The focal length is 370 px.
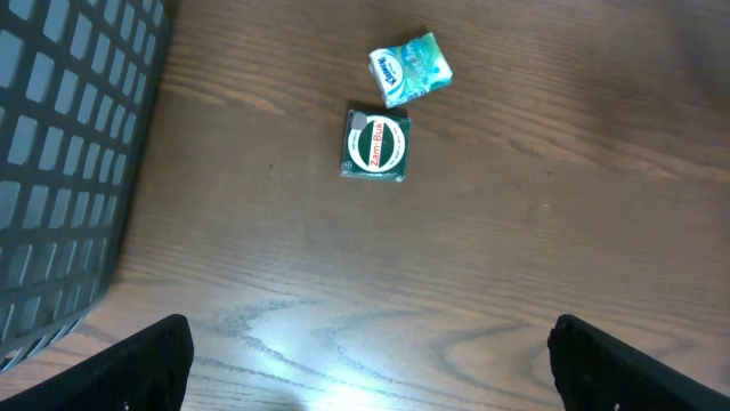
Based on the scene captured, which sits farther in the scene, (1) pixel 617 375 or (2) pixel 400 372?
(2) pixel 400 372

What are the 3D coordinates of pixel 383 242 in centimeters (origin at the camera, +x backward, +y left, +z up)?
(-38.0, -1.6, -3.7)

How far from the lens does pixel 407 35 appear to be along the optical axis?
39.8 centimetres

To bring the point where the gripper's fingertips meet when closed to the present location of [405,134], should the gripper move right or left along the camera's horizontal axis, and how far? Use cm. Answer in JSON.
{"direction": "right", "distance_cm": 3.7}

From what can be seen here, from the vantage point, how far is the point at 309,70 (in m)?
0.39

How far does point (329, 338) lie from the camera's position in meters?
0.37

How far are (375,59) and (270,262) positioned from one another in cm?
22.3

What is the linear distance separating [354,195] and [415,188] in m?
0.07

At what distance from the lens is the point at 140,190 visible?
36.1 centimetres

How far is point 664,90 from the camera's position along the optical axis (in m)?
0.42

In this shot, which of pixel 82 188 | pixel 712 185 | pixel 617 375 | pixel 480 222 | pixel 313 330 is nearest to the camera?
pixel 617 375

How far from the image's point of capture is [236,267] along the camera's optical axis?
365 mm

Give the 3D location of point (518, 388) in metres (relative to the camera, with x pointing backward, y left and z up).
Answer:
(-0.383, -0.156, -0.190)

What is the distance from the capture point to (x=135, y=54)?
0.30 metres

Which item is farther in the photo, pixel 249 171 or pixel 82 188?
pixel 249 171

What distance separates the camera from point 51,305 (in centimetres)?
25.7

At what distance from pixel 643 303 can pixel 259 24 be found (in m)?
0.51

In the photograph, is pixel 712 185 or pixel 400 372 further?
pixel 712 185

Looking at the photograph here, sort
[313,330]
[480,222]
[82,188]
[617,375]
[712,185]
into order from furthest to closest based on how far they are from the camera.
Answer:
[712,185], [480,222], [313,330], [82,188], [617,375]

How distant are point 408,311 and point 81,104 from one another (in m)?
0.32

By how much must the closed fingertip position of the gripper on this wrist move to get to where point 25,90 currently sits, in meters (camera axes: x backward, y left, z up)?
(-0.100, 0.181, 0.095)

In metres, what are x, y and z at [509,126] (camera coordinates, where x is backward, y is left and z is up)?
(-0.402, -0.153, 0.088)

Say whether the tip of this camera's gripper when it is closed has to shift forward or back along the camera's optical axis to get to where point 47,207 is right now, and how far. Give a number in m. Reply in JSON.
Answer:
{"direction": "forward", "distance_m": 0.134}

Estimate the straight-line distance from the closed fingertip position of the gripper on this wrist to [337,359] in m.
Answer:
0.30

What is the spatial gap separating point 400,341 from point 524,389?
0.461 feet

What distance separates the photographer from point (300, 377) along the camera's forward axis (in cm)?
36.4

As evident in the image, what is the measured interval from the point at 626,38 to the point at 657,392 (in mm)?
496
